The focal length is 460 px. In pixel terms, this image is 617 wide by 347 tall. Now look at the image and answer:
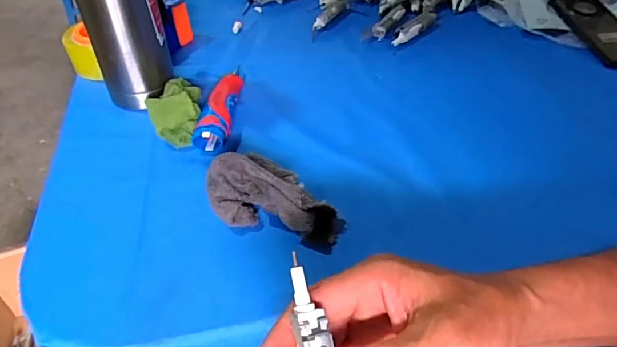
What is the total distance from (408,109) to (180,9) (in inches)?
13.19

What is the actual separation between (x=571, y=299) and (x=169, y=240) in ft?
1.00

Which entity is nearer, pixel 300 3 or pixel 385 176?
pixel 385 176

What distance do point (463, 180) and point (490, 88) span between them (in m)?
0.19

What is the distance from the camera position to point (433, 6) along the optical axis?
710mm

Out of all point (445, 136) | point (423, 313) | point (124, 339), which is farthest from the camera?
point (445, 136)

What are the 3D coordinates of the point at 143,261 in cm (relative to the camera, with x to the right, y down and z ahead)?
(-13.9, 7.4, 38.6)

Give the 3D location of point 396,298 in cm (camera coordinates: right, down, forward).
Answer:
(4.8, 6.9, 25.1)

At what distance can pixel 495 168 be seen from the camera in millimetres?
467

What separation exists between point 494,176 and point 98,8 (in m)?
0.43

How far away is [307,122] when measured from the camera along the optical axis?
519 mm

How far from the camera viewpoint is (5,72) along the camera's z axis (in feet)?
5.90

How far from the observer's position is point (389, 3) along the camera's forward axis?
2.298ft

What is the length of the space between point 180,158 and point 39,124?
4.369ft

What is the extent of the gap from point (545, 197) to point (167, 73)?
16.74 inches

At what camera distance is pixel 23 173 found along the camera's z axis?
1372mm

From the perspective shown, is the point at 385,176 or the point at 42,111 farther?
the point at 42,111

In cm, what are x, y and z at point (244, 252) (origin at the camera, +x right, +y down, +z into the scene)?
(-5.4, 6.7, 39.0)

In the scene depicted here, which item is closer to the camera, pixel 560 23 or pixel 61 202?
pixel 61 202

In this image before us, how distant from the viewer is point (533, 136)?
0.50 metres

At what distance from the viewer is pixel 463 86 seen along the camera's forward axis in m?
0.59

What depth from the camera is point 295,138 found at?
0.50 metres

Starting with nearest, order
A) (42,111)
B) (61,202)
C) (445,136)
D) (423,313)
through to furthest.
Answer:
(423,313)
(61,202)
(445,136)
(42,111)
